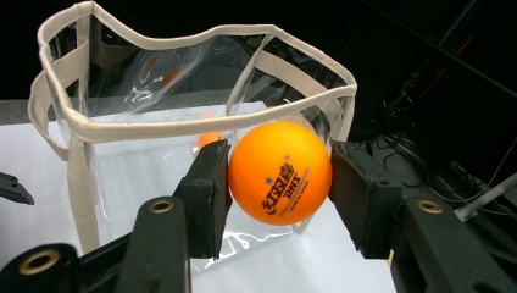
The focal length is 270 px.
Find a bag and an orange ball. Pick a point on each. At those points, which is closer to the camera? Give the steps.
Bag: pixel (139, 92), depth ~ 30.3 cm
Orange ball: pixel (278, 166), depth ~ 8.6 cm
Comparison: 8.6 < 30.3
Answer: orange ball
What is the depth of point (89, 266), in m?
0.061
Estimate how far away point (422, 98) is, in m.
1.697
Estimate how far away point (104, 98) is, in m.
0.294
